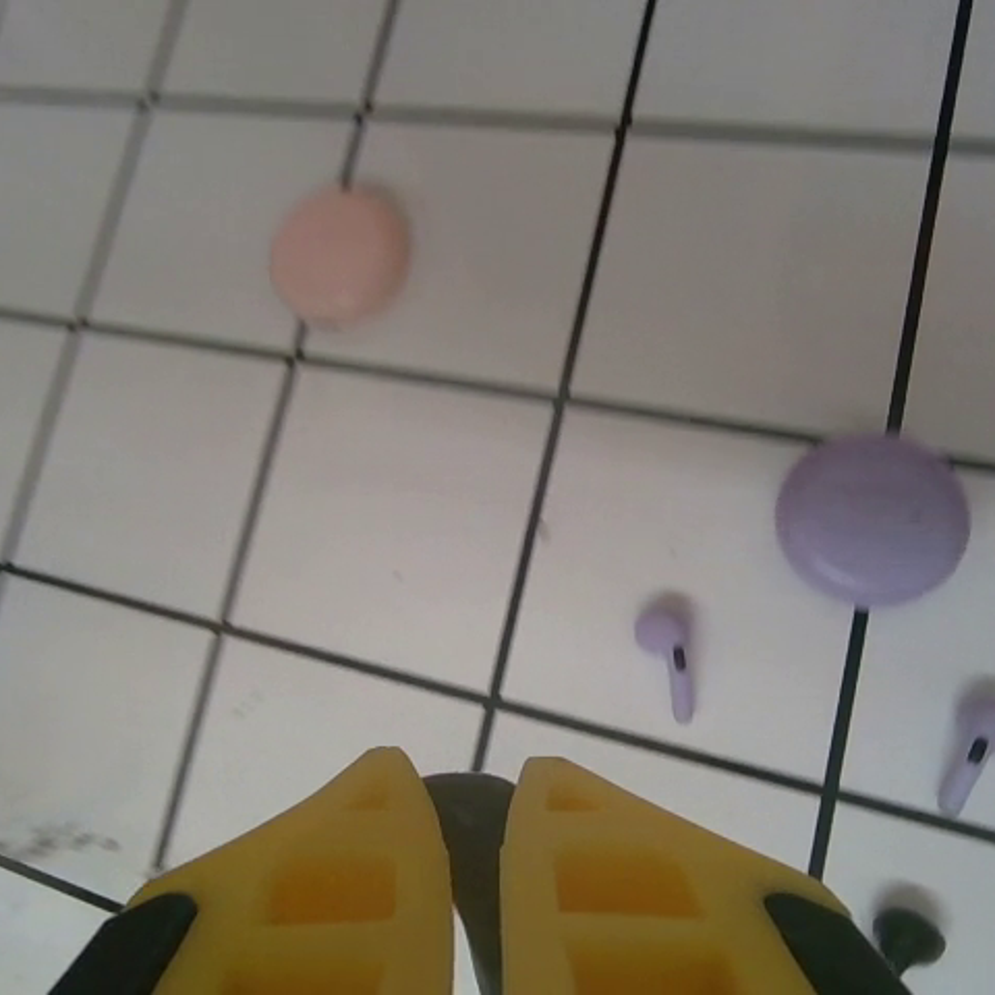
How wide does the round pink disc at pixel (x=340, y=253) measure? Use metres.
0.050 meters.
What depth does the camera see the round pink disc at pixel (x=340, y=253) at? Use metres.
0.284 meters.
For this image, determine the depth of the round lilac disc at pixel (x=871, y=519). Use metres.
0.220 meters.
